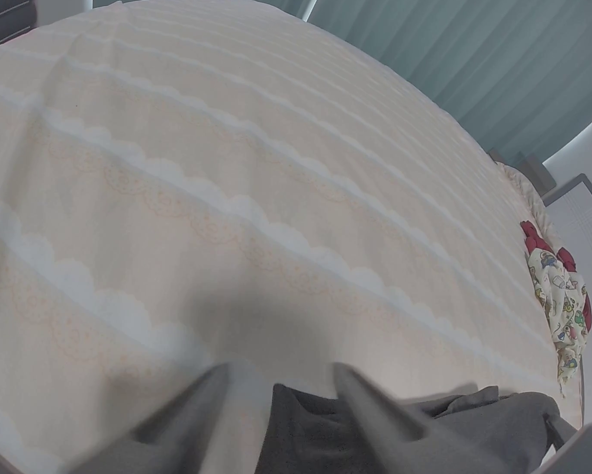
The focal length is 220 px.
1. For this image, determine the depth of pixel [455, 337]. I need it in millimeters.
~151 millimeters
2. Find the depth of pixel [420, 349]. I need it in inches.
~5.1 inches
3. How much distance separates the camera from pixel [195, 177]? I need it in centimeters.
~12.1 centimeters
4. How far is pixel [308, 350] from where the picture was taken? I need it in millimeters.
~99 millimeters
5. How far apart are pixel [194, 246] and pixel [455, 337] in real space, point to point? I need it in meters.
~0.201 meters
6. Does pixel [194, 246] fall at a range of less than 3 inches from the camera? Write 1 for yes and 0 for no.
0
